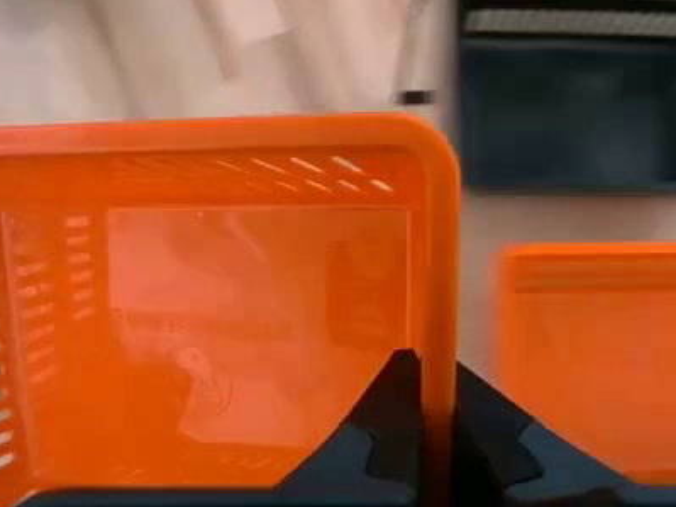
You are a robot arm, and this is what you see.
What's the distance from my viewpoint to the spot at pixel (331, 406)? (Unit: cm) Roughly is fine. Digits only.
16

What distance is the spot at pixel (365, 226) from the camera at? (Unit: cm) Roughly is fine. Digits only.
16

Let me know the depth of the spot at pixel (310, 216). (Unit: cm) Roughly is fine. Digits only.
16

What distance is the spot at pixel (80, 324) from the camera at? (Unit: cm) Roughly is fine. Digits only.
17

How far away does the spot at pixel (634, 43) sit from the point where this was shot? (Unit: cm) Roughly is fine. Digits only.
30

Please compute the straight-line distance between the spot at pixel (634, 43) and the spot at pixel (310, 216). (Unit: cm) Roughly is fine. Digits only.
24

